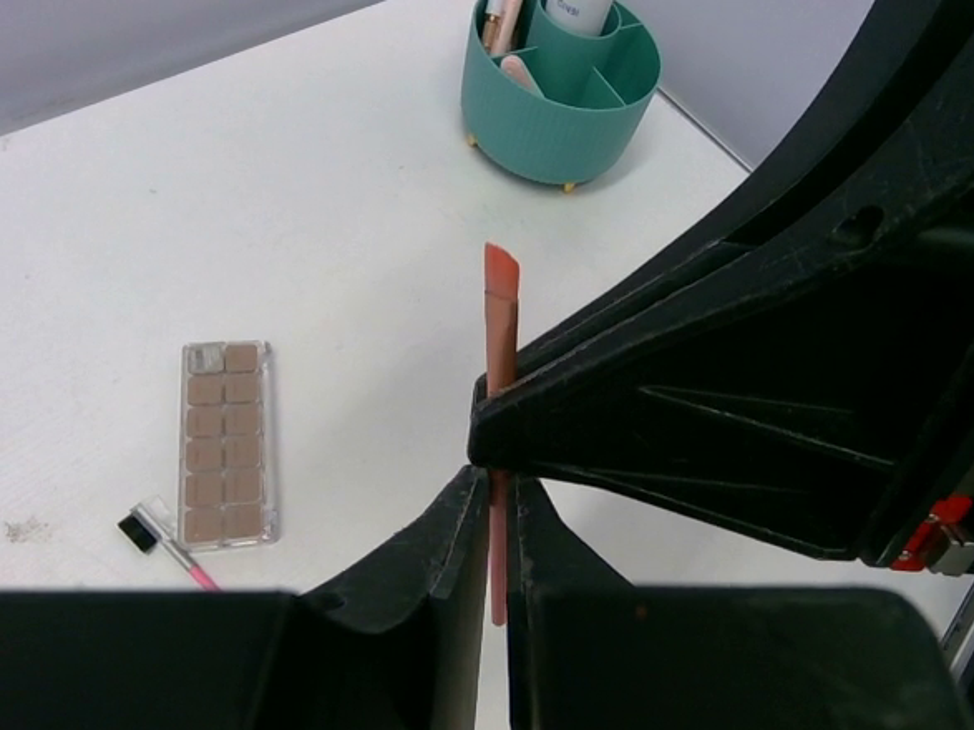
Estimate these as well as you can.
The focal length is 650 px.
Sweeping a sheet leftward across the whole view, which ends up covered last: the thin orange-red makeup stick seen at (498,332) or the pink brush seen at (166,549)? the pink brush
Which side edge, left or right, would the pink brush seen at (166,549) leave the frame through if it took the shortest horizontal path out? left
